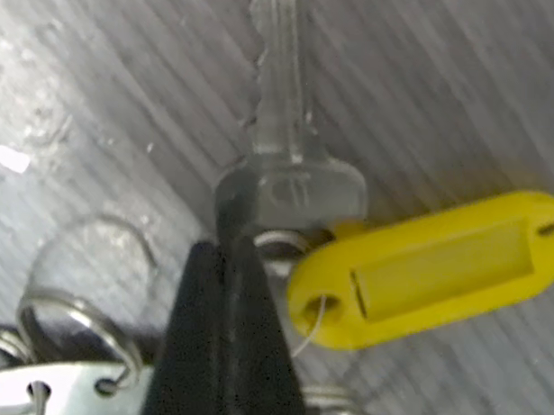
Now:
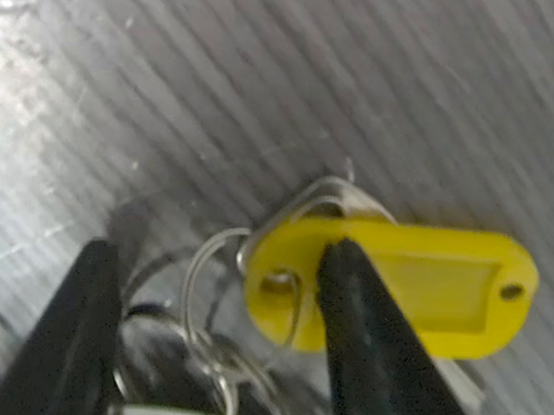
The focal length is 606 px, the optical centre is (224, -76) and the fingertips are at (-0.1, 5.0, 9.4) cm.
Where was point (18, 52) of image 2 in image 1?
[49, 173]
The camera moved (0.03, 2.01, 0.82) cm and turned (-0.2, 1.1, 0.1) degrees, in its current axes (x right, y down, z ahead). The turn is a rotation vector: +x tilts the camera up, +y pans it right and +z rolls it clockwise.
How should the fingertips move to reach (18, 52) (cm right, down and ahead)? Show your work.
Match in image 1: (49, 173)
Lens distortion: small
Without the rotation = (49, 173) rotated by (0.2, -1.1, -0.1) degrees = (37, 172)
Shift in y = 172 - 52 = 120 px
Pixels from centre = 172 - (-76) = 248 px
Depth = (focal length · move down - pixels from centre · move ahead) / shift = (606 · 2.01 - 248 · 0.82) / 120 = (1218.06 - 203.36) / 120 = 1014.7 / 120 = 8.5 cm
Right of the camera = (x - centre x) · depth / focal length = (18 - 224) · 8.5 / 606 = -2.9 cm
Down from the camera = (y - centre y) · depth / focal length = (52 - (-76)) · 8.5 / 606 = 1.8 cm
From the fingertips = (right, down, depth) - fingertips = (-2.9, 1.8, 8.5) - (-0.1, 5.0, 9.4) = (-2.8, -3.2, -0.9) cm
Between the fingers? no
